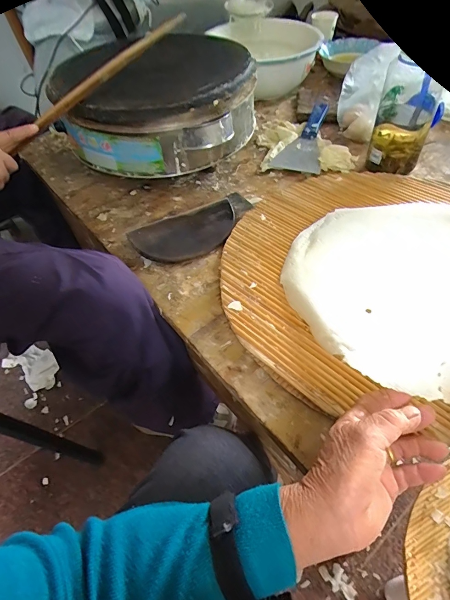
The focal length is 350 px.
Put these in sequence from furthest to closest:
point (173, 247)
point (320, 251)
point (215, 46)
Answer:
point (215, 46)
point (173, 247)
point (320, 251)

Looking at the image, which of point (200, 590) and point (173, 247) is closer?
point (200, 590)

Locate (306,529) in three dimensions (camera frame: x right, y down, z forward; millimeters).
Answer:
(59, 165, 254)

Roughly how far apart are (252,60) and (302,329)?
52.5cm

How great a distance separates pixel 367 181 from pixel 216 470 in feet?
1.72

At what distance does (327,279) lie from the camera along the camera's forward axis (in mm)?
453

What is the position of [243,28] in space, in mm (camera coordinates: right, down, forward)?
(43, -647, 843)

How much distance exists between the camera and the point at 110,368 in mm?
502

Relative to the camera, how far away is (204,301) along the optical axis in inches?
19.10

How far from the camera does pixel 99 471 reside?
2.670ft

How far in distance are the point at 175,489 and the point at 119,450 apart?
573 millimetres

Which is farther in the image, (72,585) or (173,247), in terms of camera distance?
(173,247)

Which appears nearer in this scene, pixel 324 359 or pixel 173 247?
pixel 324 359

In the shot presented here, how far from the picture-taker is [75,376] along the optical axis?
541mm

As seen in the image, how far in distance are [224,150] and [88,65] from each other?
0.31m

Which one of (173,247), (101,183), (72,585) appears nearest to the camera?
(72,585)

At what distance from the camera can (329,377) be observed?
0.38m

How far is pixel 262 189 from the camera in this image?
0.64 m

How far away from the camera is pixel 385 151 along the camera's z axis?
2.024 feet

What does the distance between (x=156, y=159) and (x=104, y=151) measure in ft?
0.30

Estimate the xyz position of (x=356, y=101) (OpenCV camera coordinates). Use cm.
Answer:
(26.7, -40.3, 71.9)

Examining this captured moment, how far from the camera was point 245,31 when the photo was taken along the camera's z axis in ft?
2.78

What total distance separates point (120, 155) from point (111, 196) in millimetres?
81
